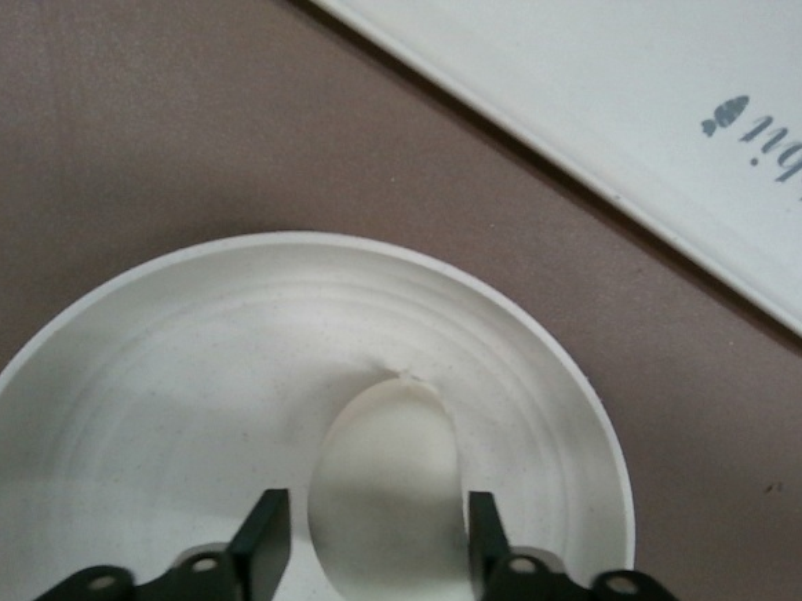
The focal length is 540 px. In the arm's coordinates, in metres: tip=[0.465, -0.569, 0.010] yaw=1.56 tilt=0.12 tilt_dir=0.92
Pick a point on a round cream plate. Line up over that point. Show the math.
Round cream plate: pixel (131, 400)
Going straight down, the gripper lands at: (377, 538)
Error right in the image ≈ -0.070 m
Error up in the image ≈ 0.045 m
Image right, in the arm's axes = (cos(yaw), sin(yaw)) = (cos(1.56), sin(1.56)) = (0.011, 1.000)
Image up, in the arm's axes = (-sin(yaw), cos(yaw)) = (-1.000, 0.011)
Move = error right × image right + error up × image up = -0.070 × (0.011, 1.000) + 0.045 × (-1.000, 0.011) = (-0.046, -0.070) m
Goal = tip + move = (0.465, -0.569) + (-0.046, -0.070) = (0.419, -0.639) m
Distance to move = √((-0.046)² + (-0.070)²) = 0.084 m
Lined up before moving (within 0.02 m)? 0.084 ≥ 0.02, so no
